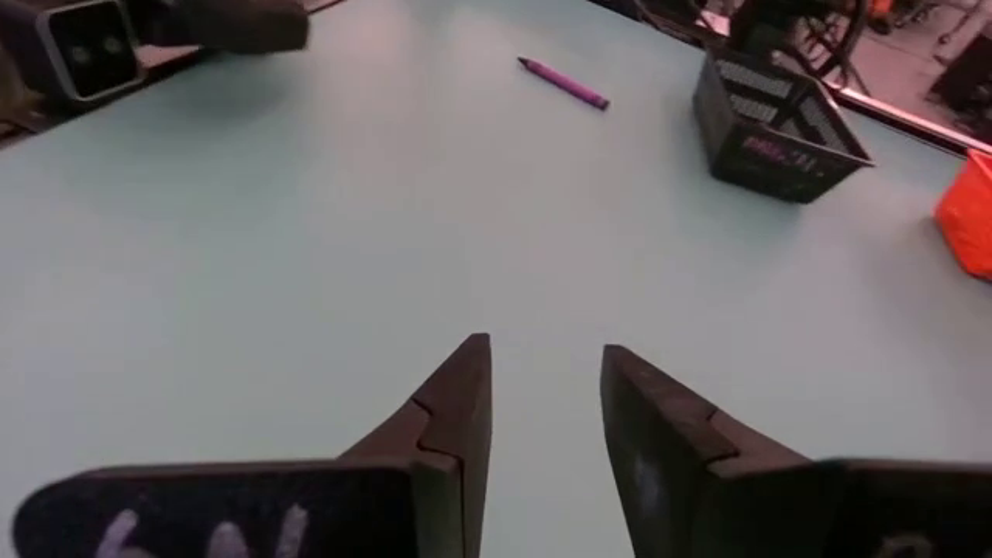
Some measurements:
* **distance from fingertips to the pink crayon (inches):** 15.0
